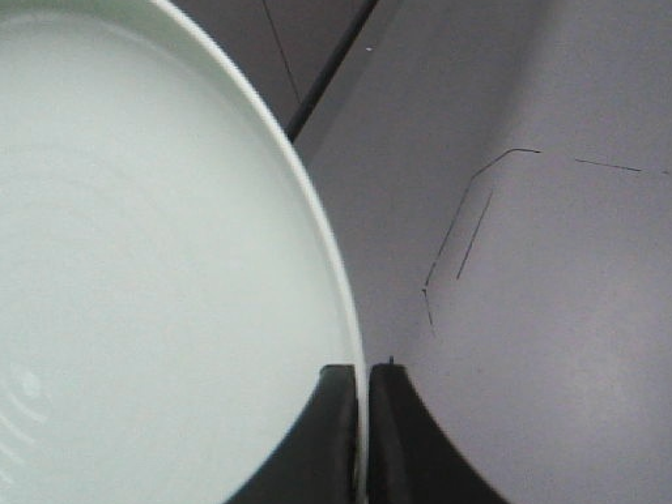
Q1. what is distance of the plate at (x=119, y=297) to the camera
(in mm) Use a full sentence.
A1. The plate at (x=119, y=297) is at a depth of 157 mm.

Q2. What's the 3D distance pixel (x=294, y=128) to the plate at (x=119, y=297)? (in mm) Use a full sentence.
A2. Taking depth into account, pixel (x=294, y=128) and the plate at (x=119, y=297) are 1487 mm apart.

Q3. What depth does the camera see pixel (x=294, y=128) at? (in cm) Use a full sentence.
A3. From the viewpoint of this photo, pixel (x=294, y=128) is 161 cm away.

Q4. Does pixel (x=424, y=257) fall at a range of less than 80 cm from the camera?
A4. No.

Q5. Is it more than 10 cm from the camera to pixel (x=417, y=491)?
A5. No.

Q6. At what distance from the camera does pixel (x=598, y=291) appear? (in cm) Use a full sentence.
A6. The distance between the lens and pixel (x=598, y=291) is 126 cm.

